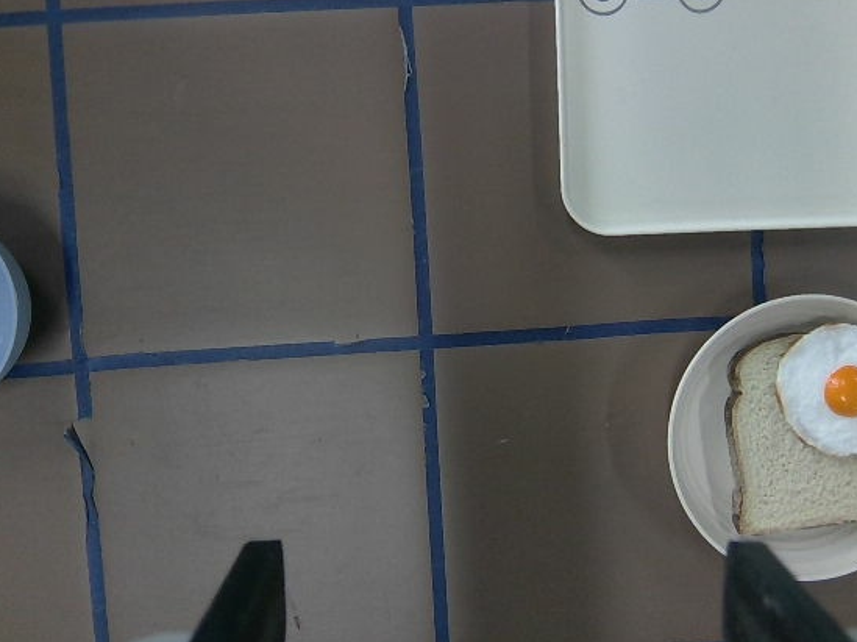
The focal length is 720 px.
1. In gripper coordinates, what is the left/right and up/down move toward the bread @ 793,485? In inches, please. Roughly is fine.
right by 9; down by 4
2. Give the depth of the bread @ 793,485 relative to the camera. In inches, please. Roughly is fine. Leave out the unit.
20
